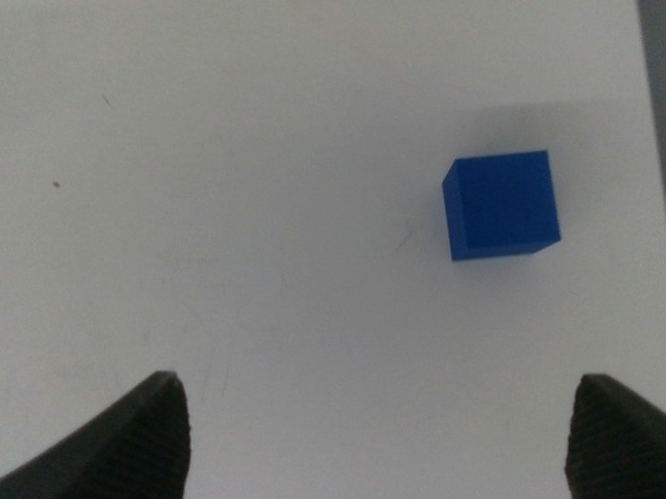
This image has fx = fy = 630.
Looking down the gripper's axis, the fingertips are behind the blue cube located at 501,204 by 212 mm.
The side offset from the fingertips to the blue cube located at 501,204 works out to 72 mm to the right.
